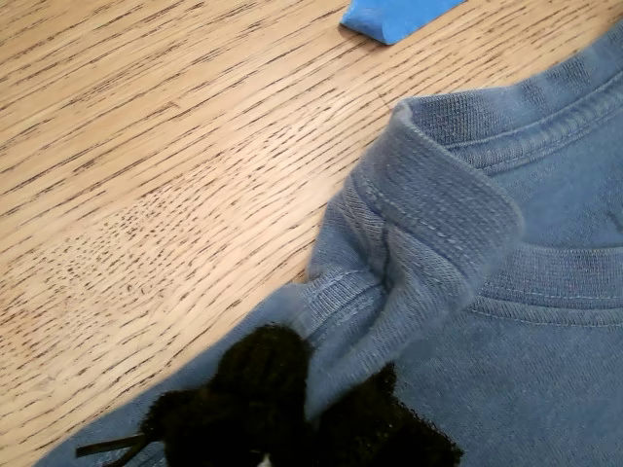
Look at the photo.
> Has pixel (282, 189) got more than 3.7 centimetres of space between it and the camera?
yes
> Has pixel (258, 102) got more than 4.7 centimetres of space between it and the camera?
yes
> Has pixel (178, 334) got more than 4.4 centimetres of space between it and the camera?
yes
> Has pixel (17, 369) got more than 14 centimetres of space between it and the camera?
no
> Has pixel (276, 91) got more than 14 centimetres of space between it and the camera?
no
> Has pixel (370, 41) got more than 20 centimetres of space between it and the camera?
no
